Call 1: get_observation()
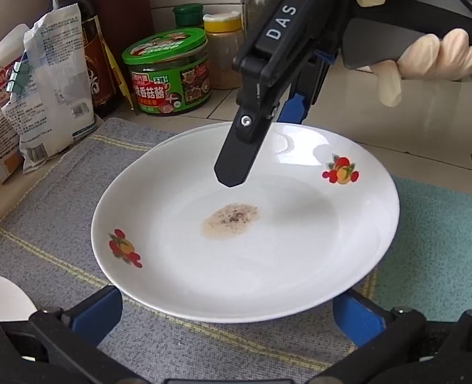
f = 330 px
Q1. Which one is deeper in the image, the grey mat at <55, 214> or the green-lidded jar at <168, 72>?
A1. green-lidded jar

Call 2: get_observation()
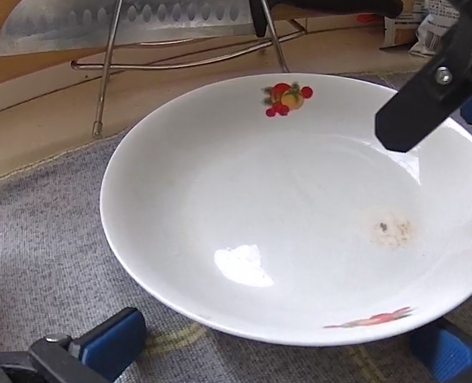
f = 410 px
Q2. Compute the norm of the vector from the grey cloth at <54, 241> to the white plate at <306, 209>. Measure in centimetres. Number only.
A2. 12.9

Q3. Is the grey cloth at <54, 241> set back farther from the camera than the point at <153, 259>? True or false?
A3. True.

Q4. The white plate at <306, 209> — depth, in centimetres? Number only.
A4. 19.4

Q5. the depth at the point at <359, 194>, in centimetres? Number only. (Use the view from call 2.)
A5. 20.0

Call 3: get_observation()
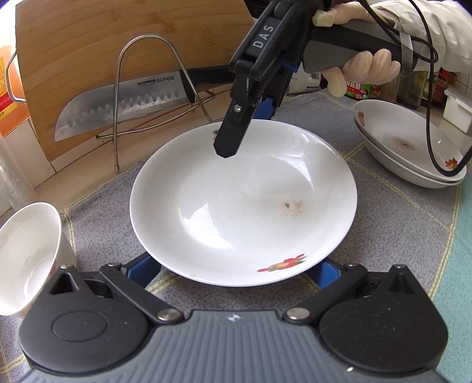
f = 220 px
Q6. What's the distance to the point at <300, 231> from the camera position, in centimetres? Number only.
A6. 16.1

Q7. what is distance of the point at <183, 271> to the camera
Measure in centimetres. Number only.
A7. 11.6

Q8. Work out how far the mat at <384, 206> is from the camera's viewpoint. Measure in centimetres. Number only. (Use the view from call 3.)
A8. 17.9

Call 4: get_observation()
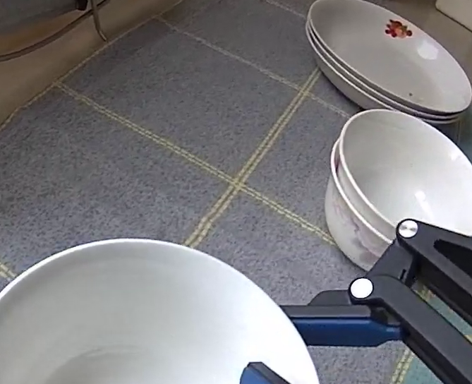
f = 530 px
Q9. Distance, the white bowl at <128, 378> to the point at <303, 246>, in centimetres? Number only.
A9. 21.2

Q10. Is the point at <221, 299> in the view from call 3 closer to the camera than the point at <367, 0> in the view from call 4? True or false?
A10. True.

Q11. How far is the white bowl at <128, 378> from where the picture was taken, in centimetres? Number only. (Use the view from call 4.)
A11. 15.7

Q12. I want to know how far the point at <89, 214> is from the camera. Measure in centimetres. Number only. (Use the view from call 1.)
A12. 26.4

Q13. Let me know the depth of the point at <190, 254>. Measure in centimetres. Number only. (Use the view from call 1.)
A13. 17.6

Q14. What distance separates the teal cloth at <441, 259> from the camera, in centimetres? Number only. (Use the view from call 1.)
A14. 20.6

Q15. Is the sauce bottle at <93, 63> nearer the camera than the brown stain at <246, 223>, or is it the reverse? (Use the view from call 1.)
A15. brown stain

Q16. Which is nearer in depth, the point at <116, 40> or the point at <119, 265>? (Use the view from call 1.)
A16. point at <119, 265>

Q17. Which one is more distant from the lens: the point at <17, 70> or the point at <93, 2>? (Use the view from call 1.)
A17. point at <93, 2>

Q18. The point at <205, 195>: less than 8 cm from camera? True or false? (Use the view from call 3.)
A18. False.

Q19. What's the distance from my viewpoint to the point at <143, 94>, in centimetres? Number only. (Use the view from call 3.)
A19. 23.0

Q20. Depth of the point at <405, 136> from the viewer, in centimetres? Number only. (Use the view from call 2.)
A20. 13.8

